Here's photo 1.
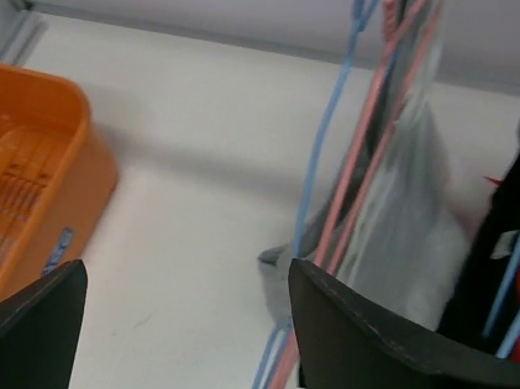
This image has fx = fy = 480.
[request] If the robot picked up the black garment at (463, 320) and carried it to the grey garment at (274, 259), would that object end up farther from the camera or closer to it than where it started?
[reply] Farther
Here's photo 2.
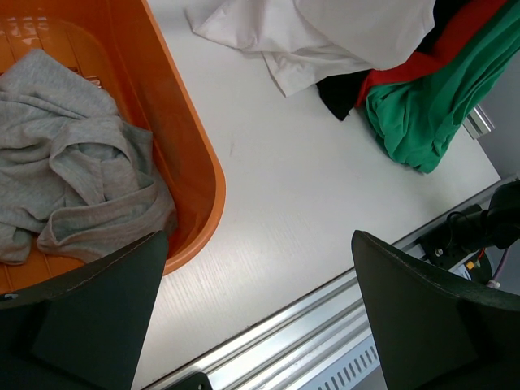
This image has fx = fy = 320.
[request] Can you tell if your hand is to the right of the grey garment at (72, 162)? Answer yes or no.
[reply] Yes
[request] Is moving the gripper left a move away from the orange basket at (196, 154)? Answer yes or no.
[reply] No
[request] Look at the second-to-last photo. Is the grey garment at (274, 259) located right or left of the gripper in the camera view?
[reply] Right
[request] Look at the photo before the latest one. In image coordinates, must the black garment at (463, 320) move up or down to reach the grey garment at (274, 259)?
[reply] Up
